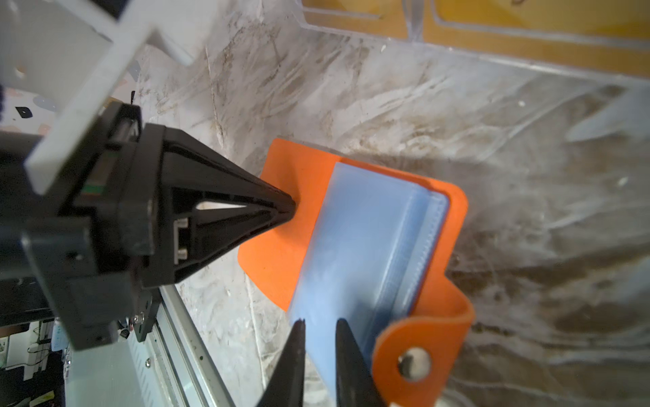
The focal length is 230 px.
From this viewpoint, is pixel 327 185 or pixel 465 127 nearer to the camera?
pixel 465 127

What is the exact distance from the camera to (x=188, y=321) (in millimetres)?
246

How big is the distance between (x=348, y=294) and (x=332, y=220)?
0.036 metres

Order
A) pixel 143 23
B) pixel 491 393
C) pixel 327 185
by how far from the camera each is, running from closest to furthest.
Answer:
pixel 143 23, pixel 491 393, pixel 327 185

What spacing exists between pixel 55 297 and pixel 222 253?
2.69 inches

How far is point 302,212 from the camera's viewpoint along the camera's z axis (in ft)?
0.490

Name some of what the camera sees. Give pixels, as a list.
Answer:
- clear rack (492, 52)

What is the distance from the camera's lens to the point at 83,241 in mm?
67

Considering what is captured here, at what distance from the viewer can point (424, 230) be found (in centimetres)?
8.4

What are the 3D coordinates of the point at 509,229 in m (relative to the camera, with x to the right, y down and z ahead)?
(0.077, 0.011, 0.092)

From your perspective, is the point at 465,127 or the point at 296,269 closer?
the point at 465,127

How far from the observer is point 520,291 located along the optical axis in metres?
0.089

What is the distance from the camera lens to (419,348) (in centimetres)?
7.5

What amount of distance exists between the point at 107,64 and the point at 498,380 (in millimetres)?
174

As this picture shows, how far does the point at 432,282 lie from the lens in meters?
0.082

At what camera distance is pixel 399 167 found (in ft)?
0.397

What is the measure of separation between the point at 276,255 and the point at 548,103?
15.7 cm

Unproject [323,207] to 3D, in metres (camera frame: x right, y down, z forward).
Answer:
(0.001, 0.003, 0.130)
